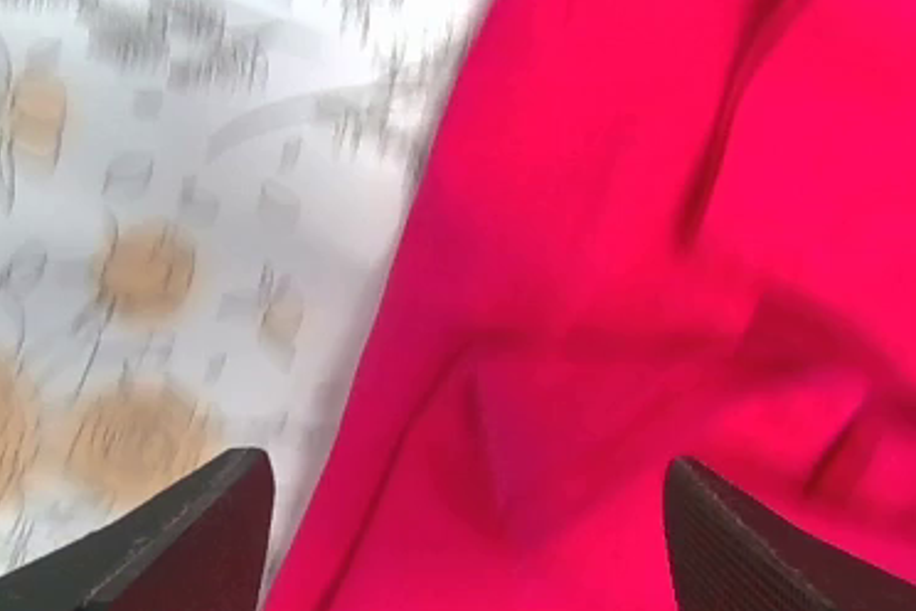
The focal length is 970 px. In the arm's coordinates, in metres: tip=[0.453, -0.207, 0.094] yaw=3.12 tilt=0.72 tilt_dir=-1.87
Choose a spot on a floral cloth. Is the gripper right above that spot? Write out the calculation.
Floral cloth: pixel (80, 50)
Going straight down, the gripper lands at: (394, 387)
Gap right in the picture ≈ -0.062 m
Gap up in the picture ≈ 0.070 m
Picture right, in the arm's axes = (cos(yaw), sin(yaw)) = (cos(3.12), sin(3.12)) = (-1.000, 0.022)
Picture up, in the arm's axes = (-sin(yaw), cos(yaw)) = (-0.022, -1.000)
Move = gap right * picture right + gap up * picture up = -0.062 * (-1.000, 0.022) + 0.070 * (-0.022, -1.000) = (0.060, -0.071) m
New position = tip + move = (0.453, -0.207) + (0.060, -0.071) = (0.513, -0.278) m
Distance to move = sqrt(0.060^2 + (-0.071)^2) = 0.093 m
Lined up (within 0.02 m)? 0.093 >= 0.02, so no
